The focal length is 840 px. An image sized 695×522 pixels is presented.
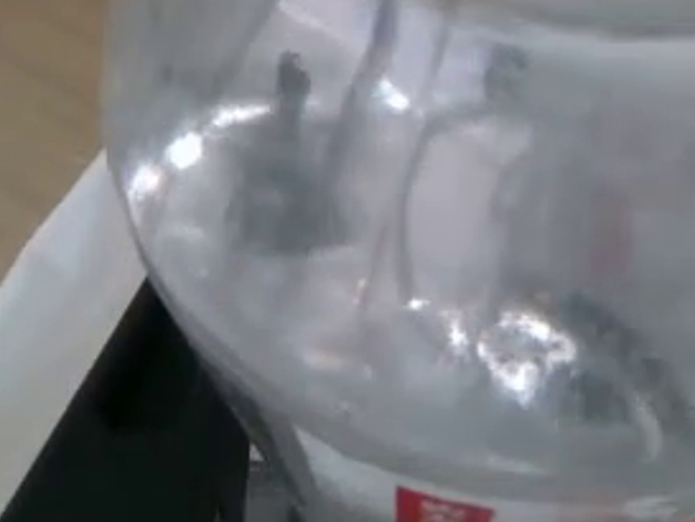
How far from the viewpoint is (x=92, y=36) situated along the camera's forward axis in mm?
432

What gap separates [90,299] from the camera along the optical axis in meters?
0.233

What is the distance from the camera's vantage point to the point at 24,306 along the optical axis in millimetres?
223

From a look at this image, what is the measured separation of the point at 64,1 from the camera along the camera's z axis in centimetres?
44.9
